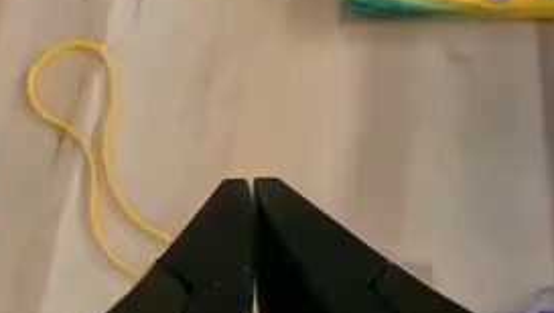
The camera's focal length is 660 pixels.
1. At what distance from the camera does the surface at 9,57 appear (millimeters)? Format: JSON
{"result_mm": 262}
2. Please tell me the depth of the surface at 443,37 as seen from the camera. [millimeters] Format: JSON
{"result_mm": 282}
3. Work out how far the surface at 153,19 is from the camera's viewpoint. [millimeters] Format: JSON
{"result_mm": 273}
